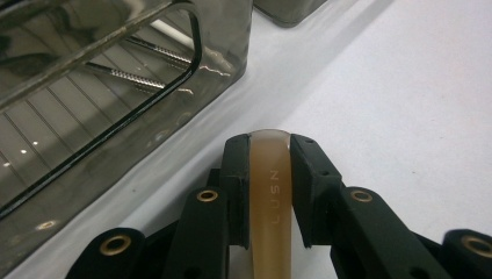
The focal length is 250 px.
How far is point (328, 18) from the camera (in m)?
0.157
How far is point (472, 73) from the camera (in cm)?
14.6
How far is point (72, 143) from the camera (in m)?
0.112
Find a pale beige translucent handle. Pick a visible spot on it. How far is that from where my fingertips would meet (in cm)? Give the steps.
Where the fingertips would meet: pixel (267, 156), depth ≈ 11.4 cm
Pale beige translucent handle: pixel (270, 185), depth ≈ 7.8 cm
Forward = object depth - fingertip depth = 7.8 - 11.4 = -3.6 cm
Right of the fingertips ≈ -0.2 cm
Down from the fingertips ≈ 0.7 cm
Straight-line distance = √(forward² + right² + down²) = √((-3.6)² + (-0.2)² + 0.7²) = 3.7 cm
